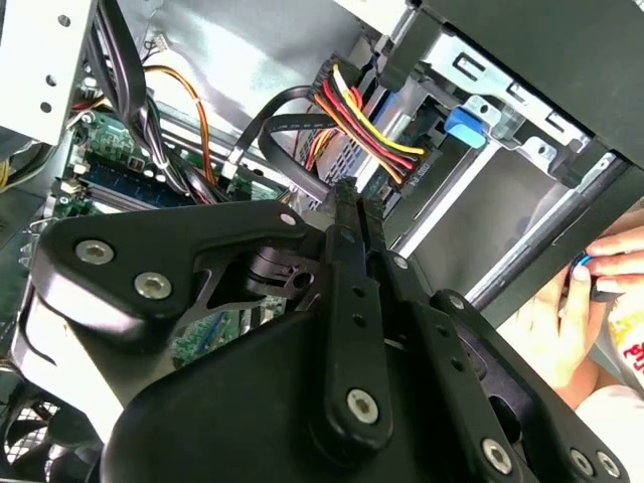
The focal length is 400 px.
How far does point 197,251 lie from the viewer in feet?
0.278

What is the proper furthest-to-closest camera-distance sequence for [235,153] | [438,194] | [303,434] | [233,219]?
[235,153] > [438,194] > [233,219] > [303,434]

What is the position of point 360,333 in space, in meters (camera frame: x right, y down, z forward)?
(0.008, 0.019, 0.079)

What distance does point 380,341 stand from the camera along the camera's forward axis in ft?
0.261

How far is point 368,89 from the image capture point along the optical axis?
0.730 feet

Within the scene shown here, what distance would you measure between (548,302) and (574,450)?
14.73 inches

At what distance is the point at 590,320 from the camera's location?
413 mm

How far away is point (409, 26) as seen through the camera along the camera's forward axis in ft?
0.417

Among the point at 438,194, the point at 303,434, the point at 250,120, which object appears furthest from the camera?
the point at 250,120

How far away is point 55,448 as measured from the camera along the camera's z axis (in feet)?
1.013

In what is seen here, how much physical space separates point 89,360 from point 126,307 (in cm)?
1.1

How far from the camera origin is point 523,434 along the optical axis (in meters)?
0.090

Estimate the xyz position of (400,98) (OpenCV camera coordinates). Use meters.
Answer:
(0.037, -0.064, 0.180)

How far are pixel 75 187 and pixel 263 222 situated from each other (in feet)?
0.807

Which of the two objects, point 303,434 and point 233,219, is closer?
point 303,434

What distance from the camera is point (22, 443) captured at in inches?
11.96

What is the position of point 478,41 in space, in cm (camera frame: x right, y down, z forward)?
(5.1, -6.4, 12.8)

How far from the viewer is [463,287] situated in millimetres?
235

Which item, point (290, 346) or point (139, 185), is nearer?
point (290, 346)

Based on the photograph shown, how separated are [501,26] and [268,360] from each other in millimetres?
124

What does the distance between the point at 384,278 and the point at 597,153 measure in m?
0.114

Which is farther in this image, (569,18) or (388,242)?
(388,242)
